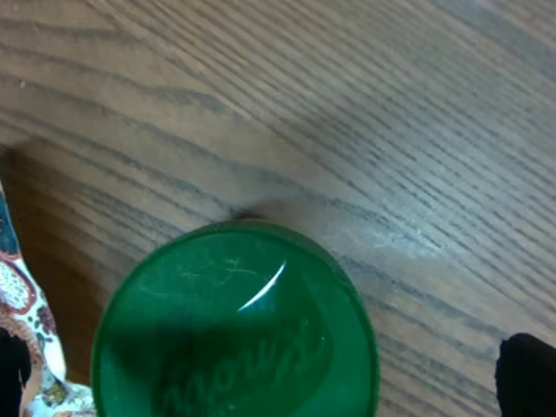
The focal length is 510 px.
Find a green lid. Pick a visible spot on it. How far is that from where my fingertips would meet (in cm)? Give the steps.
Where the fingertips would meet: pixel (270, 358), depth ~ 9.5 cm
Green lid: pixel (235, 372), depth ~ 11.2 cm
Forward = object depth - fingertip depth = 11.2 - 9.5 = 1.7 cm
Right of the fingertips ~ -0.8 cm
Down from the fingertips ~ 0.9 cm
Total distance = sqrt(forward**2 + right**2 + down**2) = sqrt(1.7**2 + (-0.8)**2 + 0.9**2) = 2.1 cm
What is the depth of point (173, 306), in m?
0.114
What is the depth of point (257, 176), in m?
0.201
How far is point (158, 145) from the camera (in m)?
0.205
